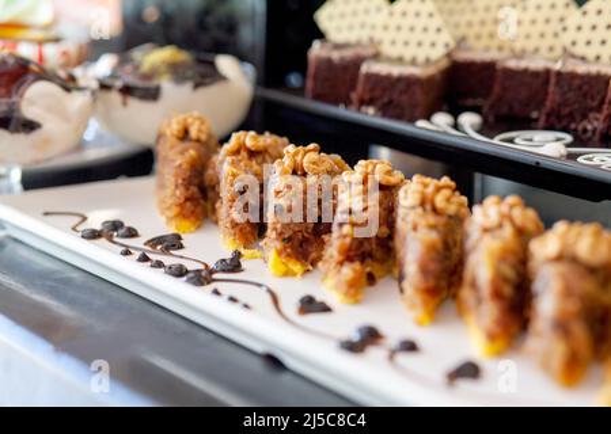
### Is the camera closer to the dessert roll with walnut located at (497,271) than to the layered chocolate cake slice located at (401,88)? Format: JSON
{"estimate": true}

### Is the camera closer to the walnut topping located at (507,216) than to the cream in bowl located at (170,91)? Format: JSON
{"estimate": true}

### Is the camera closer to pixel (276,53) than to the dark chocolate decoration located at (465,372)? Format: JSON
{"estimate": false}

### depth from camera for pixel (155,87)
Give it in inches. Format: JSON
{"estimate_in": 31.3}

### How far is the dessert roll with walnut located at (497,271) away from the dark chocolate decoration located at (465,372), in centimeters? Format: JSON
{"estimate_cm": 4.4}

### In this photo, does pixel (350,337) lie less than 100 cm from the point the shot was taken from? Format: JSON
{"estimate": true}

